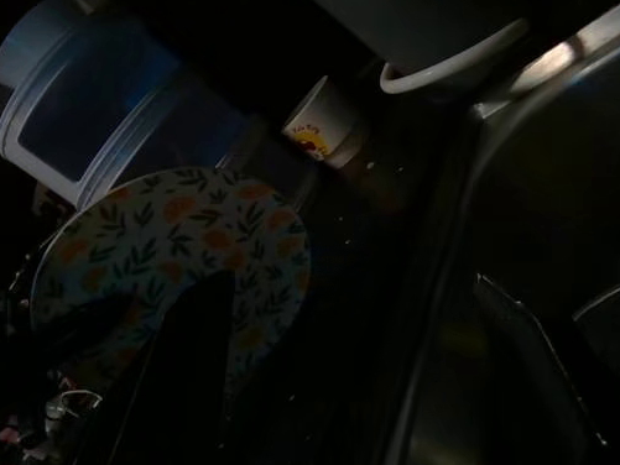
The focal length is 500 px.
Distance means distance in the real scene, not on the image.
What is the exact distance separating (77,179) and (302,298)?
0.31 meters

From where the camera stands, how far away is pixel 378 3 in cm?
37.5

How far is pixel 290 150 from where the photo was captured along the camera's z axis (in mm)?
621

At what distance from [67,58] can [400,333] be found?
458 millimetres

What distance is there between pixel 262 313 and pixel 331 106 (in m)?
0.26

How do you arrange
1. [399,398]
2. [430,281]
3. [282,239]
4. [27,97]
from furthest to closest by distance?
[27,97] → [282,239] → [430,281] → [399,398]

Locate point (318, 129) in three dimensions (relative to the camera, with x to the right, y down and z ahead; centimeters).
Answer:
(0.9, -11.8, 55.8)

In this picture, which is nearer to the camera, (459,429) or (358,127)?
(459,429)

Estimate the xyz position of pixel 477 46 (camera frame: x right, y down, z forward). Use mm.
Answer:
(123, -138, 358)

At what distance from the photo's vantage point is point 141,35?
0.59 m

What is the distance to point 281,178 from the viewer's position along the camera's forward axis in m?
0.60

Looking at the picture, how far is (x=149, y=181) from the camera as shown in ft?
1.13

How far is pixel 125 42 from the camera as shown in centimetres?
56.6

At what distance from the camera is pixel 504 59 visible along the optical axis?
39.0 centimetres

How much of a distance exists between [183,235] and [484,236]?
0.22 m

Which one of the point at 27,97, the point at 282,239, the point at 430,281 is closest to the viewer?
the point at 430,281

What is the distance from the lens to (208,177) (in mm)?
359

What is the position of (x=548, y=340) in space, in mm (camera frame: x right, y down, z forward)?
(39, 18, 81)

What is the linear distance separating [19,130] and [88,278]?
0.905 ft

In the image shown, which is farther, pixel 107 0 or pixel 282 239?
pixel 107 0

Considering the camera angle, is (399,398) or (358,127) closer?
(399,398)

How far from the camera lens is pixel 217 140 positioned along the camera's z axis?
575 millimetres

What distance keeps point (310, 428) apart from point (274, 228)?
0.530ft
